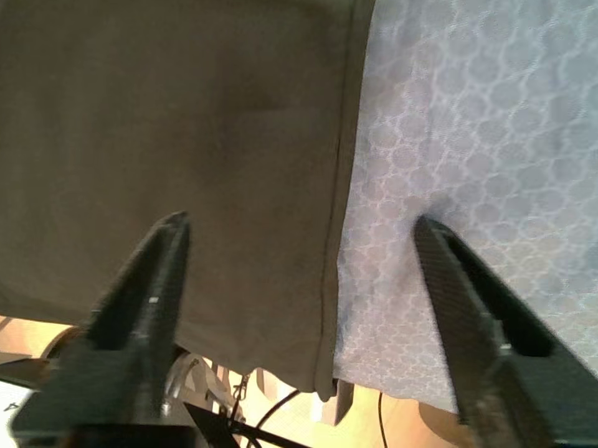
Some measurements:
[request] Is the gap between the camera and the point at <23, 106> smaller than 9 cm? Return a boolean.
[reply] False
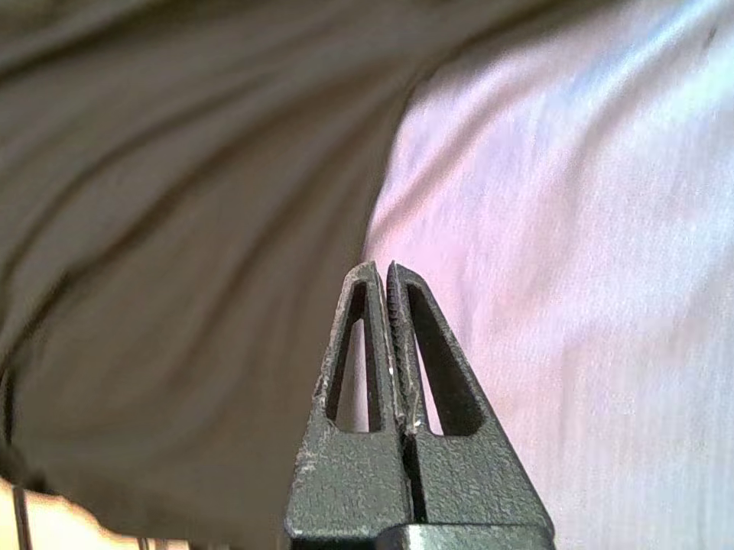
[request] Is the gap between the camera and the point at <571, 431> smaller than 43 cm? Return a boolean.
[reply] True
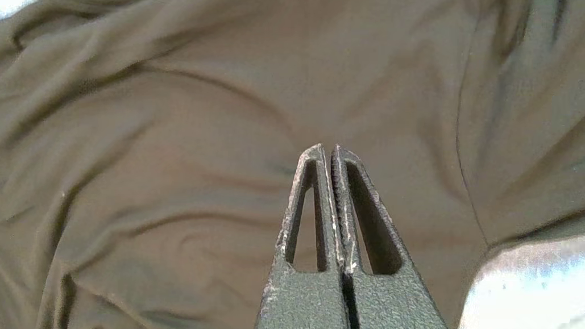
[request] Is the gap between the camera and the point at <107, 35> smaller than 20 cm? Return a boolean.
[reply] False
